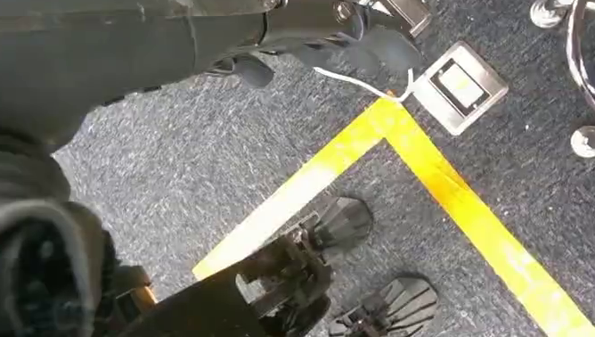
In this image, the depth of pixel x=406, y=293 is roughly 75.6 cm.
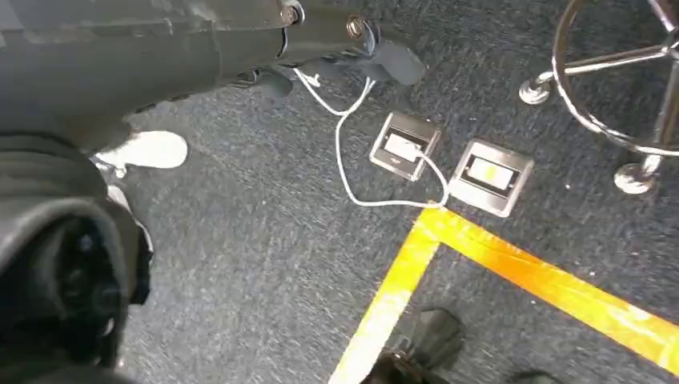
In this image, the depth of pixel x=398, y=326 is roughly 72.6 cm.
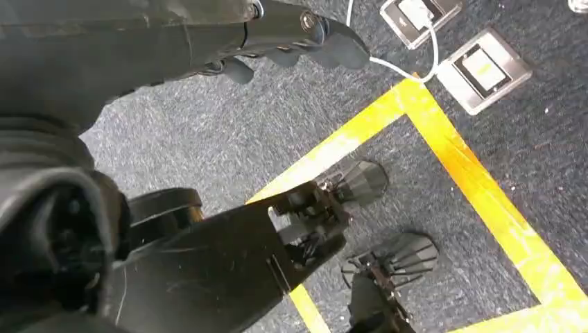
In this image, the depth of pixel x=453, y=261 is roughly 68.3 cm.
